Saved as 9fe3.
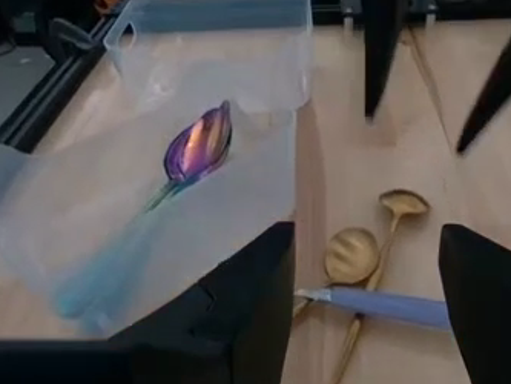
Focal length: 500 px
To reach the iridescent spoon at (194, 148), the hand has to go left.
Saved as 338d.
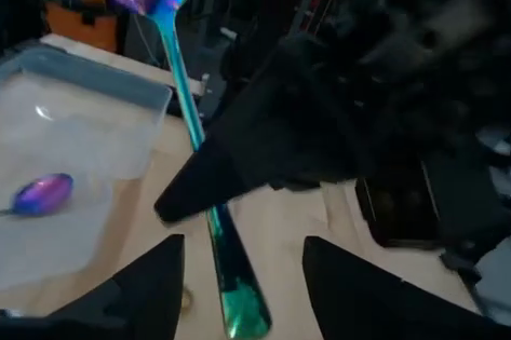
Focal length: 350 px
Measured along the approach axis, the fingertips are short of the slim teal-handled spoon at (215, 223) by 4cm.
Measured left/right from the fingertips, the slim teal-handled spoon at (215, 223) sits 1cm left.
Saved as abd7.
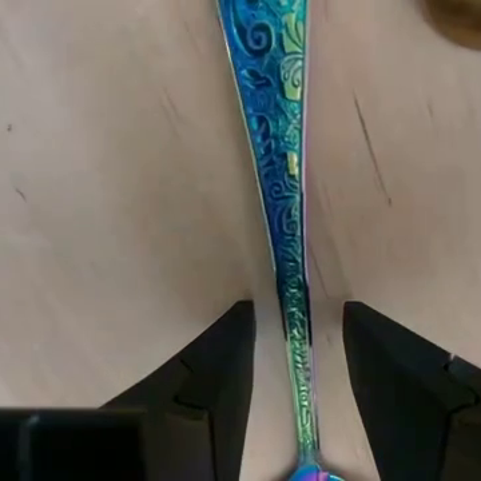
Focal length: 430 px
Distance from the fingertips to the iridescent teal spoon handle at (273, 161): 4cm.
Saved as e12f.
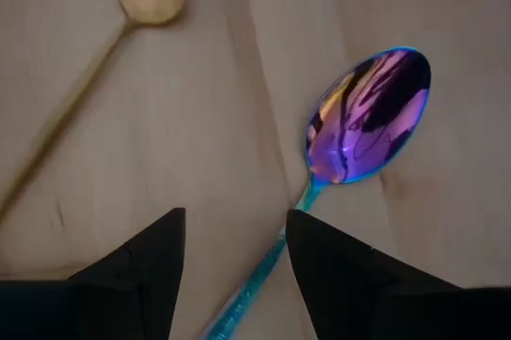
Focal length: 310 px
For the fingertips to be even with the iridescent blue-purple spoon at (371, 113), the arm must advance 4cm.
